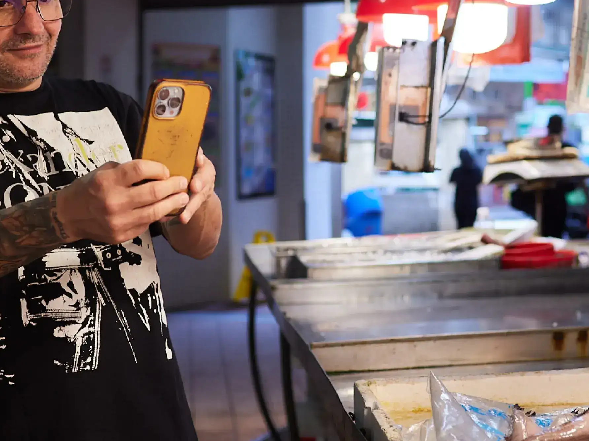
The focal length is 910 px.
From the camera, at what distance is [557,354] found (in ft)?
7.40

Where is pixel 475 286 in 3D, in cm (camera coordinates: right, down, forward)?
(66, 24, 332)

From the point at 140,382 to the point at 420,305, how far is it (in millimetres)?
1643

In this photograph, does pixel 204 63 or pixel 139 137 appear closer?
pixel 139 137

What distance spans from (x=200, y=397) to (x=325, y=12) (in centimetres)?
565

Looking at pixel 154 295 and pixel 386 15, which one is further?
pixel 386 15

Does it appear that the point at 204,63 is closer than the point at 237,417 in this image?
No

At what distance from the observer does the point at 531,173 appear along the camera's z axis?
4.85 metres

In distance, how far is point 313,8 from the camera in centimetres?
1004

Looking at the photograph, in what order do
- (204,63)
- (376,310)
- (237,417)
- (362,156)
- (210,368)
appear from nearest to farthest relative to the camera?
(376,310) → (237,417) → (210,368) → (204,63) → (362,156)

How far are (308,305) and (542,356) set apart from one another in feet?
3.64

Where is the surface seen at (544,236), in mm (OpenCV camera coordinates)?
(1618, 106, 5796)

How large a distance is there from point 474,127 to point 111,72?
879 cm

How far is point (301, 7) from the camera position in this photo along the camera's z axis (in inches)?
382

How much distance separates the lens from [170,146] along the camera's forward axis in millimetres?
1383

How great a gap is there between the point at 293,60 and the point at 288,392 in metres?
6.69

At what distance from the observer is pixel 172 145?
4.54ft

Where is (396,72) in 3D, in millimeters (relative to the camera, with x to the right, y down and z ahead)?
(366, -530, 3239)

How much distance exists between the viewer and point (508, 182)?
5230 millimetres

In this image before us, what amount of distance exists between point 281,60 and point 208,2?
1.90 metres

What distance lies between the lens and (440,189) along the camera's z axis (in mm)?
13541

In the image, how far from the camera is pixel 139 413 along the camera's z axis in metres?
1.69

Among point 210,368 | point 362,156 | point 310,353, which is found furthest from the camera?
point 362,156
